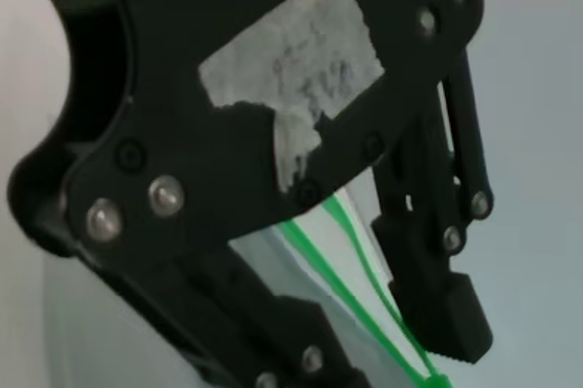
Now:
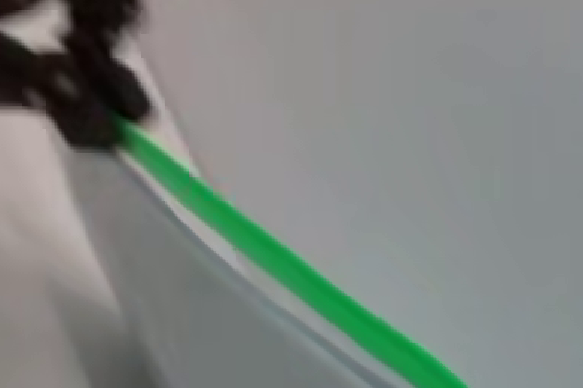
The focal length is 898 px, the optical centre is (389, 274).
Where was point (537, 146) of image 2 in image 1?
out of view
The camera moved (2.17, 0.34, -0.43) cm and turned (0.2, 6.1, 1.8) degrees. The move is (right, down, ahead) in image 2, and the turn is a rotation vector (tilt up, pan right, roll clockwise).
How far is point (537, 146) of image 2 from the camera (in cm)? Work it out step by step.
In image 1: out of view, so can't triangulate
Depth by eye: about 47.1 cm
